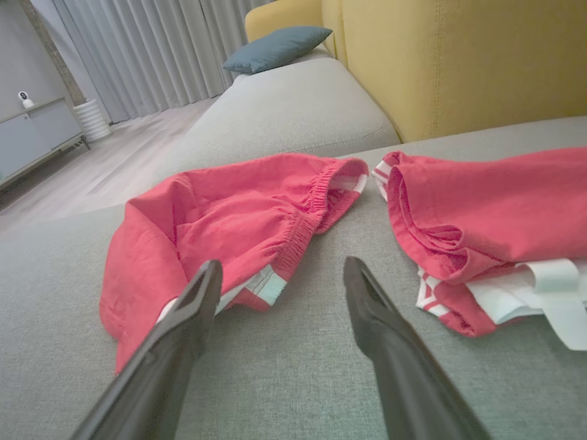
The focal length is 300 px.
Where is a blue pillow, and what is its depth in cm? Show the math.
Position in the image: (279, 47)
Edges: (232, 70), (323, 27)
Apparent span = √((323 − 232)² + (70 − 27)²) = 101 px
Physical span ≈ 52.9 cm
Depth = focal length × physical span ÷ apparent span = 300 × 52.9 ÷ 101 = 157.1 cm
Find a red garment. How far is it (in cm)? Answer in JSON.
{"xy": [570, 202], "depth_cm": 19.5}
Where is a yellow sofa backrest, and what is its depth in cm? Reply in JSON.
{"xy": [464, 65], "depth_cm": 44.2}
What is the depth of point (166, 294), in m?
0.177
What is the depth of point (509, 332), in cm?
16.6
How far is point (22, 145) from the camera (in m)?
2.180
